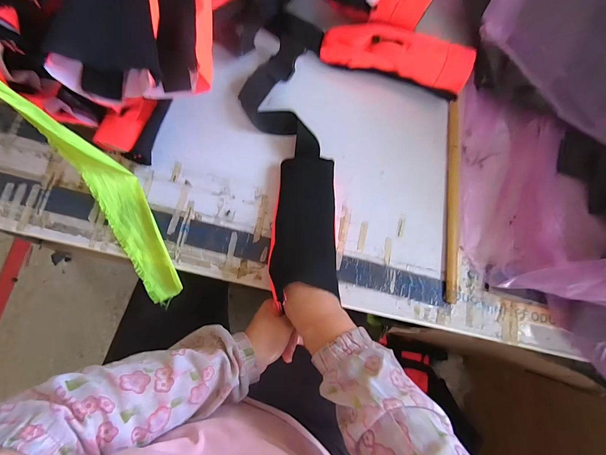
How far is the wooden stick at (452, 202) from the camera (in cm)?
48.4
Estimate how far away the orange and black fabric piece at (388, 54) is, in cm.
49.0
